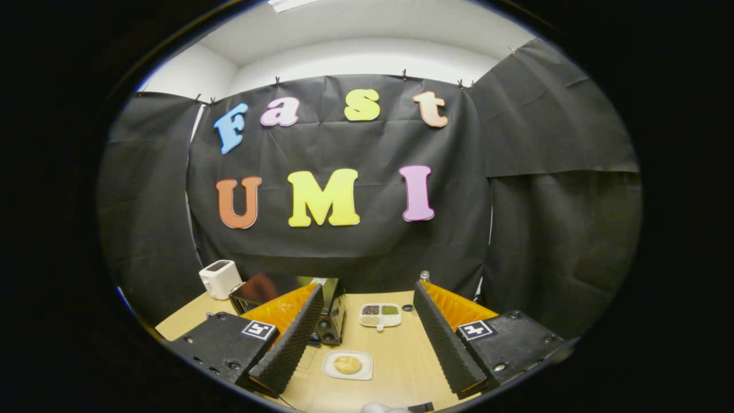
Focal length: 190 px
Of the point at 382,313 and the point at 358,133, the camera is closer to the point at 382,313.
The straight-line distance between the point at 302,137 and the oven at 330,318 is 36.4 inches.
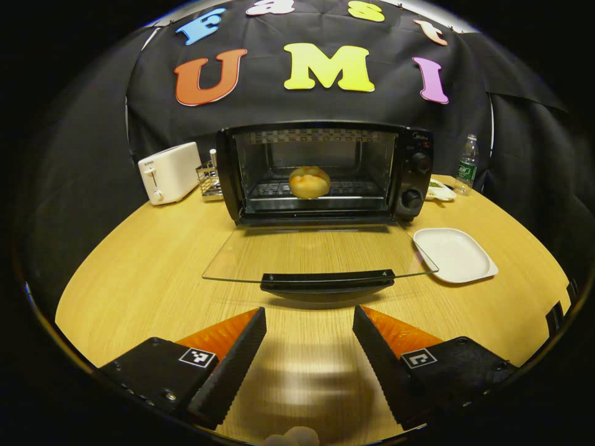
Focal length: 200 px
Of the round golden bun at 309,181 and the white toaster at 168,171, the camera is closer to the round golden bun.
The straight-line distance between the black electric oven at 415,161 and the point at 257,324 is 11.5 inches.
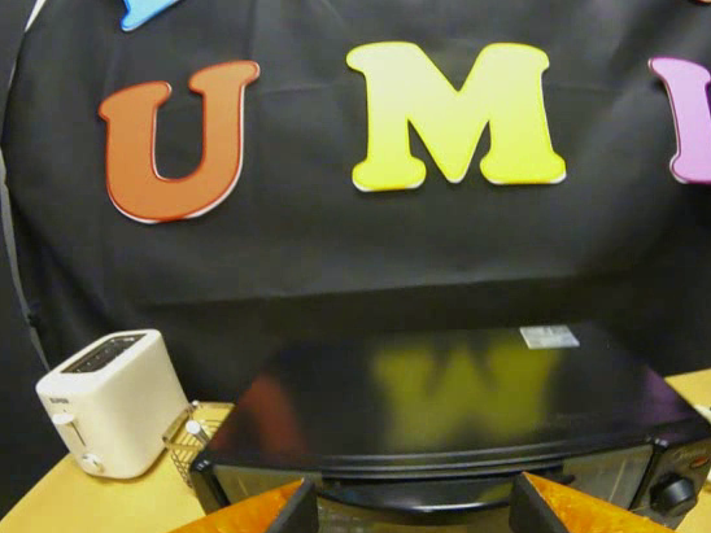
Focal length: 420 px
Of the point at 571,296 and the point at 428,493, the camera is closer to the point at 428,493.
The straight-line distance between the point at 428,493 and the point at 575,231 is 20.5 inches.
